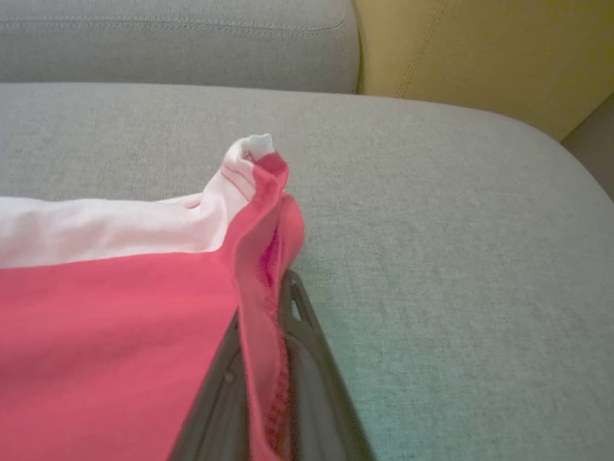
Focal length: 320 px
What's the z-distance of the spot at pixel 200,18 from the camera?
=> Its depth is about 36.8 cm.
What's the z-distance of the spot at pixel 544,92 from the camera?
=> Its depth is about 41.4 cm.
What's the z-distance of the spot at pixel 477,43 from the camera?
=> Its depth is about 36.0 cm.
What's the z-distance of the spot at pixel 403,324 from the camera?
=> Its depth is about 15.5 cm.
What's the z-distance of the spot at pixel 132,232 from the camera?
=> Its depth is about 12.5 cm.
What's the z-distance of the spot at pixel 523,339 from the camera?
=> Its depth is about 16.4 cm.
